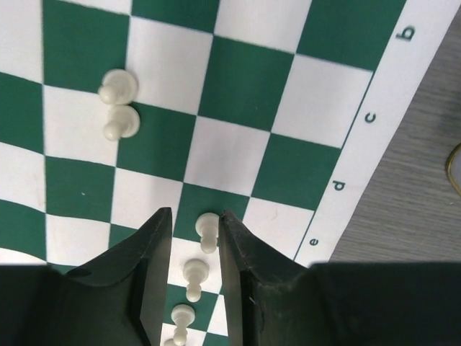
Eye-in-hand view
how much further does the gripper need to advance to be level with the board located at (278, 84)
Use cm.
The board located at (278, 84) is 4.3 cm ahead.
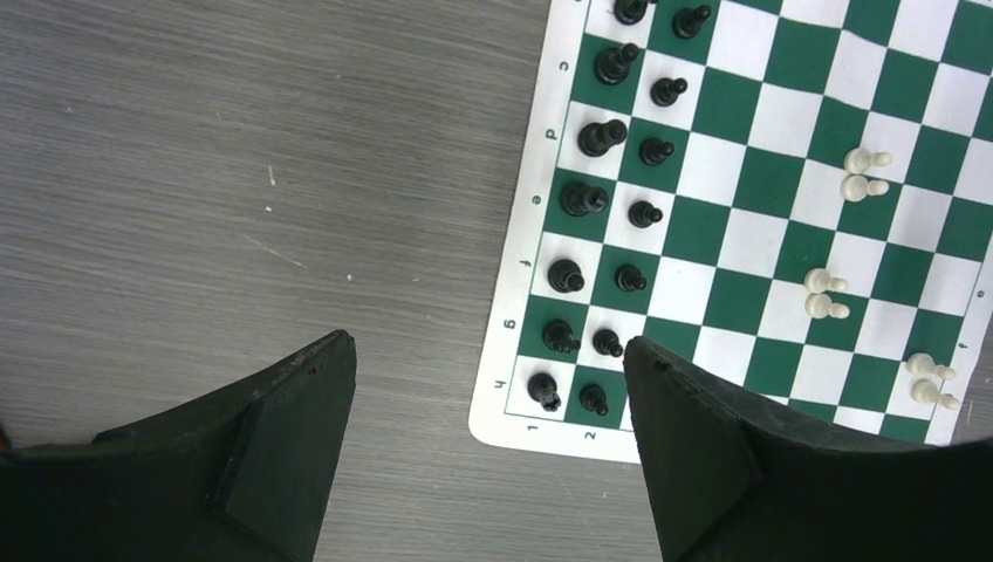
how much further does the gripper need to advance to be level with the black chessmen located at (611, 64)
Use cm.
The black chessmen located at (611, 64) is 17.8 cm ahead.
